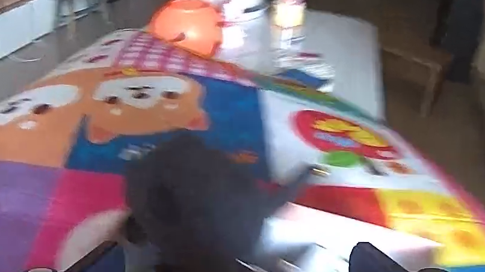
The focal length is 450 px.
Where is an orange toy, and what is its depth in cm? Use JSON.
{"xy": [187, 22], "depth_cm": 83.3}
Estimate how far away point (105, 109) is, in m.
0.464
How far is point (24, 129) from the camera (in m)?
0.423
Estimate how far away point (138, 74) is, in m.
0.529
